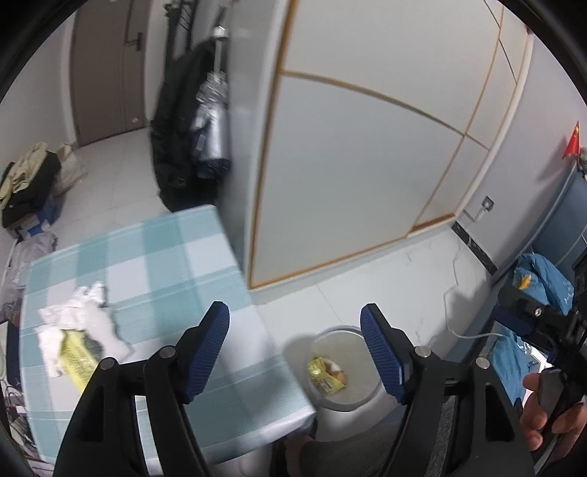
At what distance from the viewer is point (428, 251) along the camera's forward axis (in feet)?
3.743

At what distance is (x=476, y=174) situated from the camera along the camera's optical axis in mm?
1022

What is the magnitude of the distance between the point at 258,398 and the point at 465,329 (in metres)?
1.087

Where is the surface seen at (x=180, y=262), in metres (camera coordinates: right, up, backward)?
(-0.171, -0.017, -0.314)

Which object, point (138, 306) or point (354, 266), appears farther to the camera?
point (354, 266)

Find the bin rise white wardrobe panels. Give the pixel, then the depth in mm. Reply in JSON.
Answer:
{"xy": [367, 158], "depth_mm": 468}

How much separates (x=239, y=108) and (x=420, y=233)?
1.082 meters

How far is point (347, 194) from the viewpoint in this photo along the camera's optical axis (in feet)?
1.763

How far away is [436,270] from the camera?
1054 millimetres

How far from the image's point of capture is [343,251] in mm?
761

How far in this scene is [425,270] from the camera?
103.2cm

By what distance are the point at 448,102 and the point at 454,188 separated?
656mm

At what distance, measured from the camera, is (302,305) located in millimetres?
790

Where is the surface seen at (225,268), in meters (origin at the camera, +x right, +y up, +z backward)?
(-0.100, -0.025, -0.323)

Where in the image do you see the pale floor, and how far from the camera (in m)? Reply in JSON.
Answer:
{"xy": [385, 279], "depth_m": 0.939}

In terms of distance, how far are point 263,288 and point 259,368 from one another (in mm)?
436

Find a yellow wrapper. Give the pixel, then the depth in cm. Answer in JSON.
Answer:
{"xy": [325, 376], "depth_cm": 58.5}

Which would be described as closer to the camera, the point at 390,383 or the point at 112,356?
the point at 390,383

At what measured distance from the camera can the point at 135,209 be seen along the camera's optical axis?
94.1cm

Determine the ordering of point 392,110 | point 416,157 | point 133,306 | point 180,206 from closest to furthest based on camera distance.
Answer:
point 133,306 → point 392,110 → point 180,206 → point 416,157

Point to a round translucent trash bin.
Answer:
[343,398]

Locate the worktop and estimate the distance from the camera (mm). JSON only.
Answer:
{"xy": [191, 264], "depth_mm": 315}
